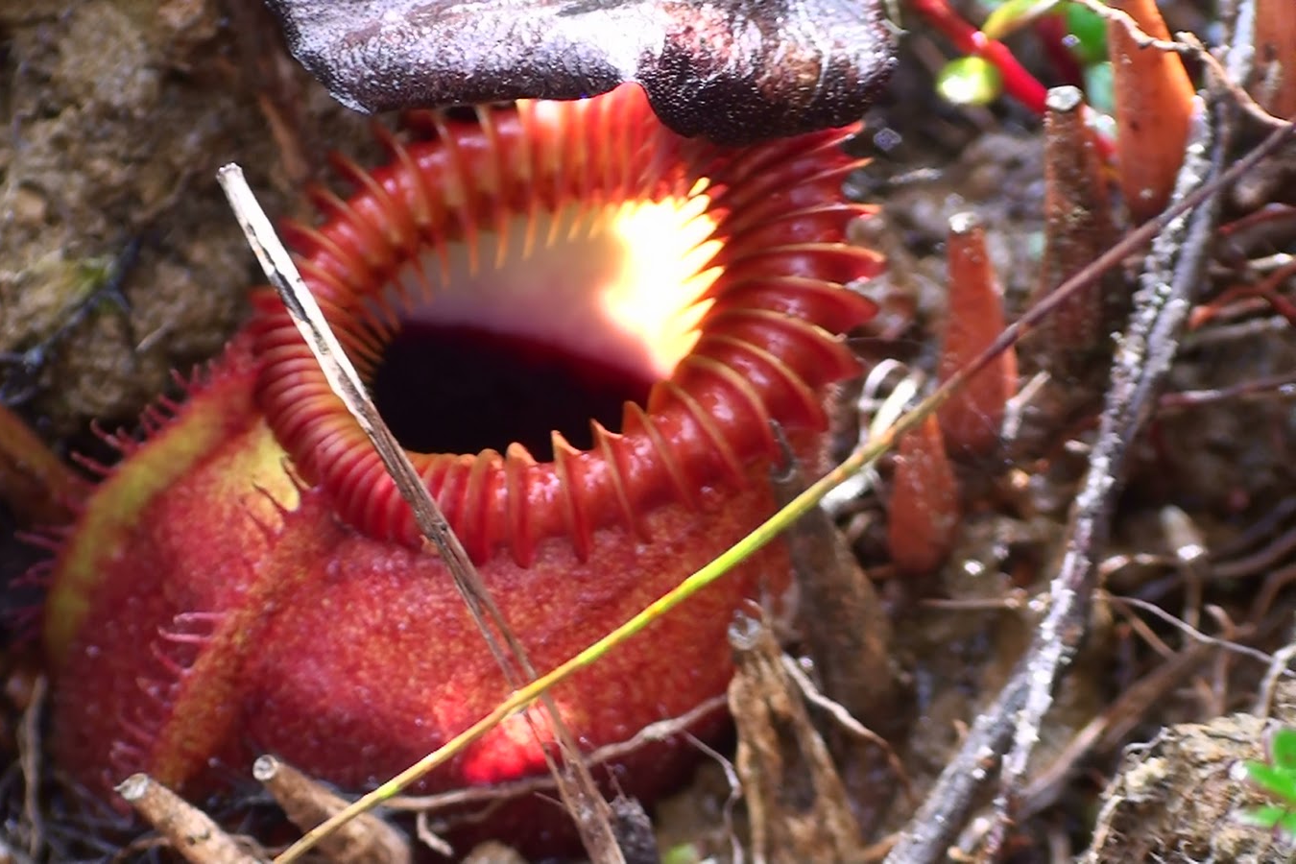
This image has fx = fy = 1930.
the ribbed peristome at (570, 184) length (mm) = 77
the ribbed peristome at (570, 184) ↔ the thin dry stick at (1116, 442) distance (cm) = 7.7
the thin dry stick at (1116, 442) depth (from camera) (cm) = 23.2
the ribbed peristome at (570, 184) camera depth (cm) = 25.4
